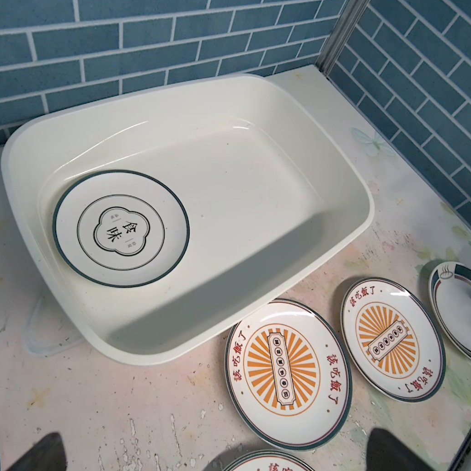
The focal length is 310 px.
**Question:** Operator question: is the lettered plate at (x=288, y=377) on the right of the gripper? Yes or no?
**Answer:** yes

**Question:** Would a 180 millimetres advance of the TCP along its approach vector fall short of the lettered plate at (x=288, y=377)? Yes or no?
**Answer:** yes

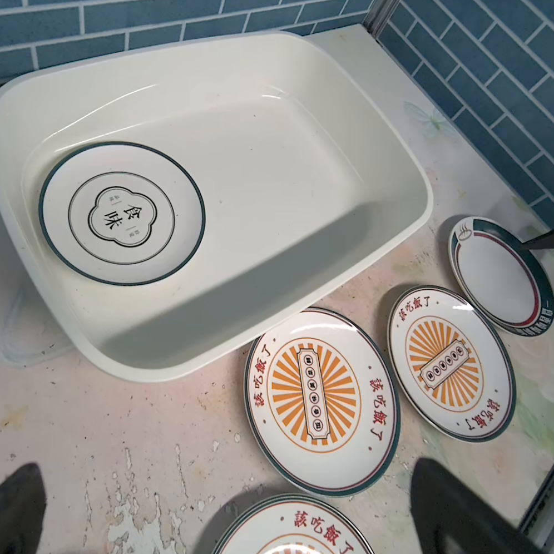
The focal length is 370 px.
**Question:** Operator question: is the lettered plate at (x=319, y=389) on the right of the gripper? Yes or no?
**Answer:** yes

**Question:** Would a 100 millimetres advance of the TCP along its approach vector fall short of the lettered plate at (x=319, y=389)? Yes or no?
**Answer:** yes

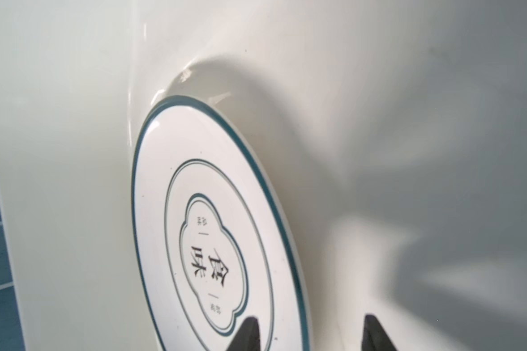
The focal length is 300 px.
**Question:** Operator question: is the thin-ringed plate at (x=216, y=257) on the right of the gripper? Yes or no?
**Answer:** no

**Question:** Would a 120 millimetres advance of the TCP along its approach vector fall short of the thin-ringed plate? Yes or no?
**Answer:** no

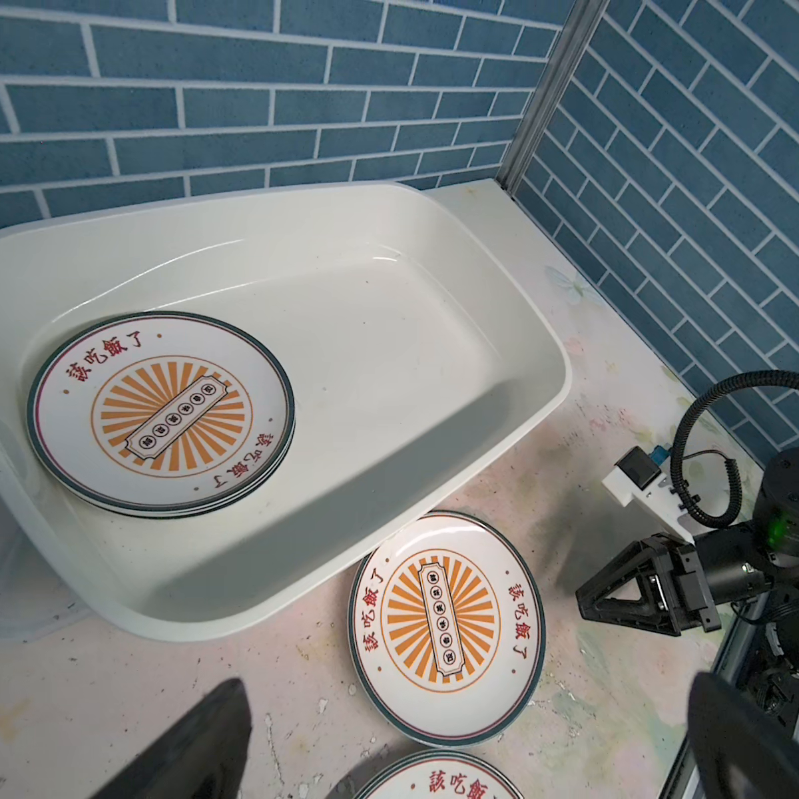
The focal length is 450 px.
**Question:** Operator question: is the top plate at (x=161, y=397) on the right of the gripper? Yes or no?
**Answer:** no

**Question:** Would a 500 millimetres advance of the TCP along its approach vector fall short of the top plate at (x=161, y=397)? Yes or no?
**Answer:** no

